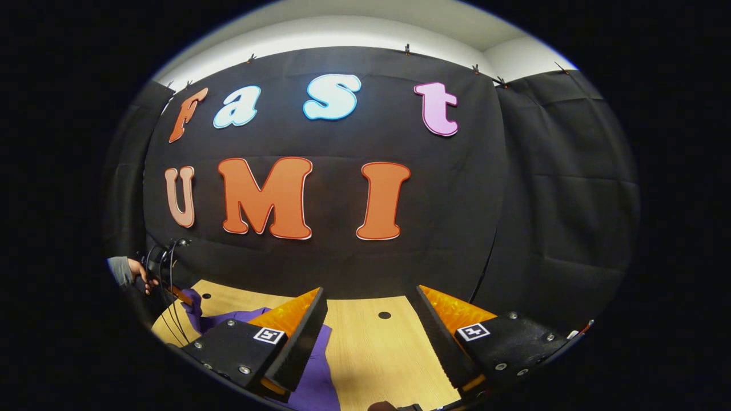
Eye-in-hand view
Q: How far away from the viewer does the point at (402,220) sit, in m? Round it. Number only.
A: 0.65
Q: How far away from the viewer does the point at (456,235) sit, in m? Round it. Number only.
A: 0.70
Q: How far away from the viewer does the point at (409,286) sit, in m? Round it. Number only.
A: 0.77
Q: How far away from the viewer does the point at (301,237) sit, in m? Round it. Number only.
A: 0.61
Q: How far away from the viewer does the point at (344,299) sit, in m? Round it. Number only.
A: 0.77
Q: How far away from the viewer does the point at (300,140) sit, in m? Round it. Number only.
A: 0.52
